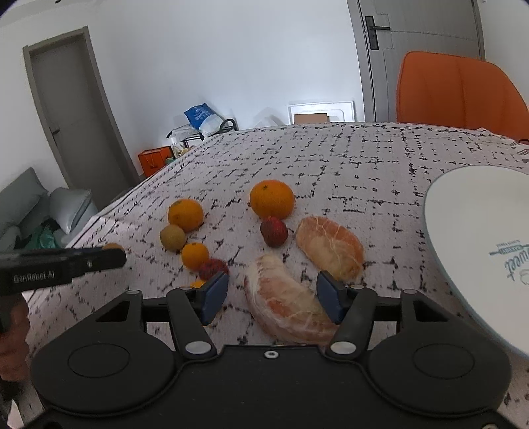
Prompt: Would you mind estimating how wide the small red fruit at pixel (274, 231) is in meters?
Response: 0.021 m

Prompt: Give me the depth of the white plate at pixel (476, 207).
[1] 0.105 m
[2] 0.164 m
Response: 2

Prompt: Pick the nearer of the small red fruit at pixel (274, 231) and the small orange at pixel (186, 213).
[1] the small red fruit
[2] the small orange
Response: 1

